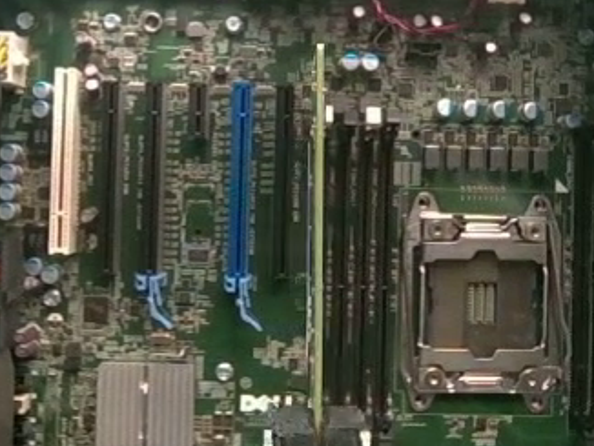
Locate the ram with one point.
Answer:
[319, 228]

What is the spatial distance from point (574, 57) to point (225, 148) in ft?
0.580

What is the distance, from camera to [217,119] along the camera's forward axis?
0.343m

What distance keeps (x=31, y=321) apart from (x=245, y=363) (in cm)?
10.4

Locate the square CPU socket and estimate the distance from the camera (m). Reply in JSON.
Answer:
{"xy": [481, 301], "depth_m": 0.350}

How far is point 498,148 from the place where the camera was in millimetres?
345

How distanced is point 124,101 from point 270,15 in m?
0.082

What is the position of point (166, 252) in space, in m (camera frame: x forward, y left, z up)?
(0.345, 0.062, -0.014)

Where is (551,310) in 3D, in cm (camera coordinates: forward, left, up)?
(35.2, -12.2, -4.2)

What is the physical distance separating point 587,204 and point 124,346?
23.3 centimetres

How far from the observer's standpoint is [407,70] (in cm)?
34.5

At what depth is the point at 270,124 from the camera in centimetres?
34.4

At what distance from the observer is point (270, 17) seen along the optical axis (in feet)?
1.121

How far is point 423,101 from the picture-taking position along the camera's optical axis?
13.62 inches

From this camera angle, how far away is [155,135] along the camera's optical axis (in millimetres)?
333

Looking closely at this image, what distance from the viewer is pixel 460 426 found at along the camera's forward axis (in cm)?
35.5
